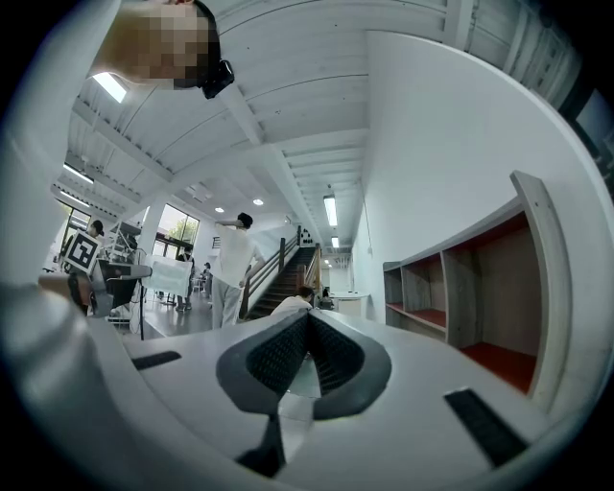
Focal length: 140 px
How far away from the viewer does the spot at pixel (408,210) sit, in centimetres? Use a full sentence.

From the viewpoint of this photo, the spot at pixel (408,210) is 76 cm away.

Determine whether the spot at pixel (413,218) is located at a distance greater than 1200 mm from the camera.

No.

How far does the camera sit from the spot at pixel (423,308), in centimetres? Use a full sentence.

Measured from the camera, the spot at pixel (423,308) is 51 cm away.

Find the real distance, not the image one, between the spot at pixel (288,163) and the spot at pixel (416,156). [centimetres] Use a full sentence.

The distance separating the spot at pixel (288,163) and the spot at pixel (416,156) is roughly 189 cm.

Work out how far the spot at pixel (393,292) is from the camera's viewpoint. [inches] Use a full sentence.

The camera sees the spot at pixel (393,292) at a depth of 33 in.

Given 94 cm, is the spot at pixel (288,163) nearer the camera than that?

No.

